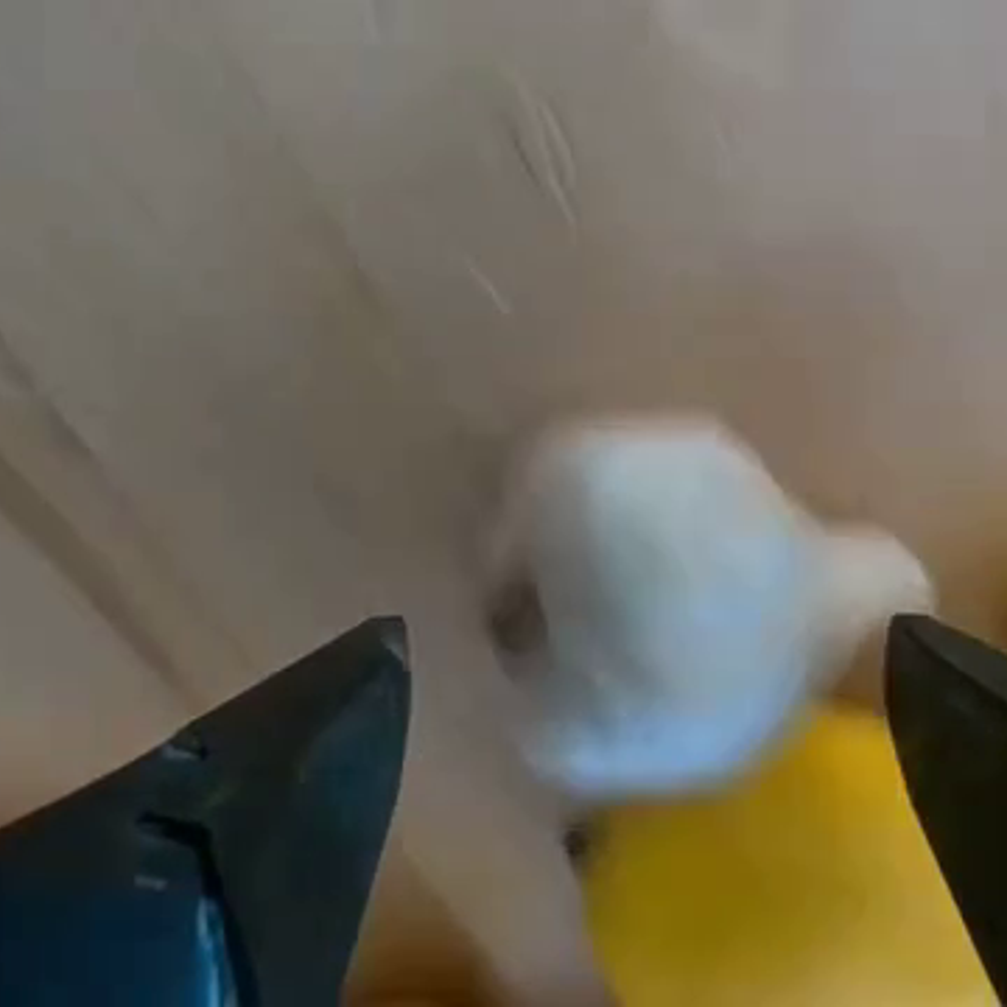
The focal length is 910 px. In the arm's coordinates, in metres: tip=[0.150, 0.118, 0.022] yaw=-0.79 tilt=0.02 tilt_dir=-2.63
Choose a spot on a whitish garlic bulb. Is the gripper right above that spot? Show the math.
Whitish garlic bulb: pixel (664, 605)
Going straight down, the gripper lands at: (669, 654)
Error right in the image ≈ -0.001 m
Error up in the image ≈ 0.011 m
Image right, in the arm's axes = (cos(yaw), sin(yaw)) = (cos(-0.79), sin(-0.79)) = (0.704, -0.710)
Image up, in the arm's axes = (-sin(yaw), cos(yaw)) = (0.710, 0.704)
Move = error right × image right + error up × image up = -0.001 × (0.704, -0.710) + 0.011 × (0.710, 0.704) = (0.007, 0.008) m
Goal = tip + move = (0.150, 0.118) + (0.007, 0.008) = (0.157, 0.126) m
Distance to move = √(0.007² + 0.008²) = 0.011 m
Lined up (within 0.02 m)? 0.011 < 0.02, so yes
